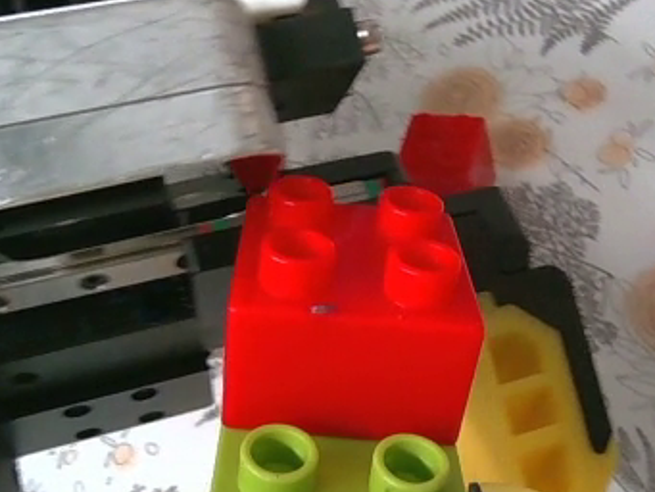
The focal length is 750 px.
lens-to-point at 121,31 distance: 9.1 centimeters
camera depth of the point at 617,177: 31.3 centimeters
the point at 602,270 vs the point at 352,429 closest: the point at 352,429
depth to the point at 592,79: 34.5 centimeters
the point at 460,170 distance from viewpoint: 29.0 centimeters
